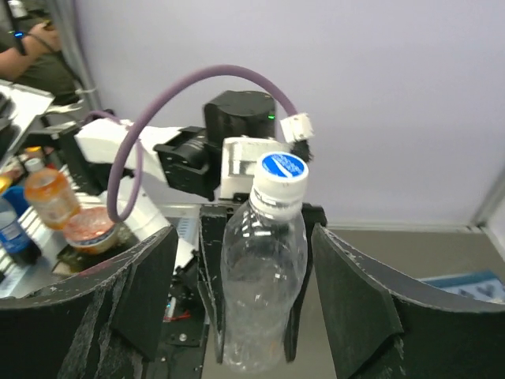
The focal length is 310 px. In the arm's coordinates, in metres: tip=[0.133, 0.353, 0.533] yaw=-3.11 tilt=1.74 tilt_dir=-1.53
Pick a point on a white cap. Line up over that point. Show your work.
White cap: at (281, 175)
Where the gripper would land: (243, 361)
Error right in the picture ≈ 0.019 m
Error up in the picture ≈ 0.032 m
Picture right, in the arm's axes = (cos(yaw), sin(yaw)) = (cos(-3.11), sin(-3.11)) = (-1.000, -0.032)
Picture up, in the arm's axes = (-sin(yaw), cos(yaw)) = (0.032, -1.000)
Move = error right · picture right + error up · picture up = 0.019 · (-1.000, -0.032) + 0.032 · (0.032, -1.000) = (-0.018, -0.033) m
New position = tip + move = (0.133, 0.353) + (-0.018, -0.033) = (0.115, 0.320) m
Length of the move = √((-0.018)² + (-0.033)²) = 0.038 m
Lined up to begin with (within 0.02 m)? 0.038 ≥ 0.02, so no
